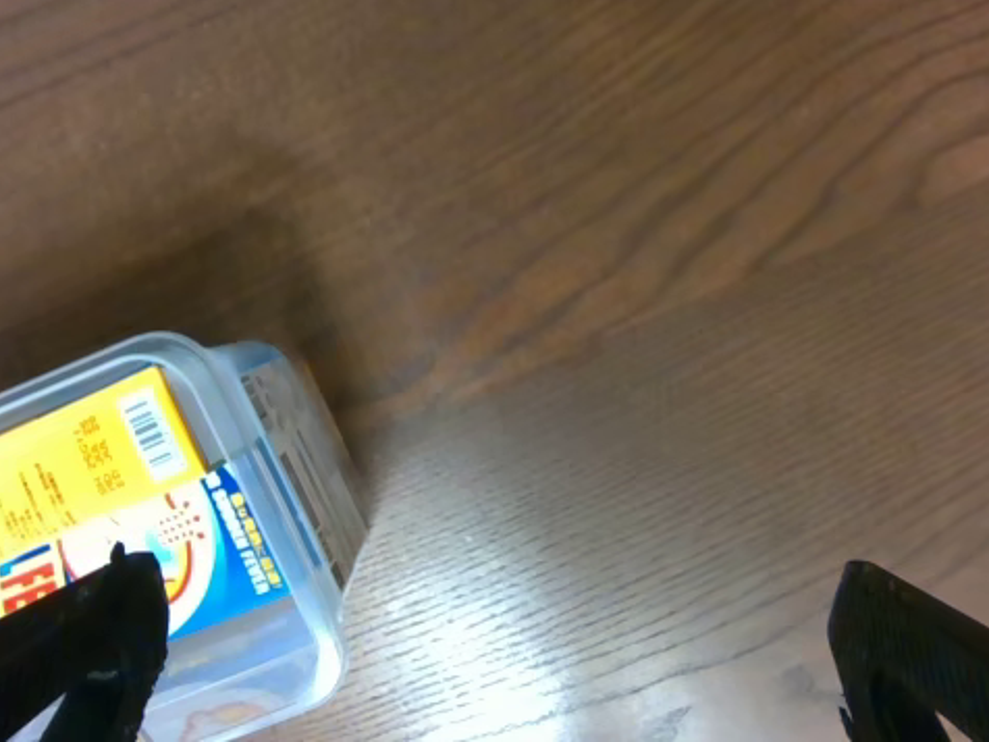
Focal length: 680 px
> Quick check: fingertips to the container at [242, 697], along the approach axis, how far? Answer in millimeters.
91mm
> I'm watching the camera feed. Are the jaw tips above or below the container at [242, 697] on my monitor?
Above
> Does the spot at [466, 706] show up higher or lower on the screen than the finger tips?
Lower
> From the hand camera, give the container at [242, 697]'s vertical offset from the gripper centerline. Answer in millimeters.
Down 130mm
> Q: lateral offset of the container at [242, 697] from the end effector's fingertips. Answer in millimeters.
Left 89mm
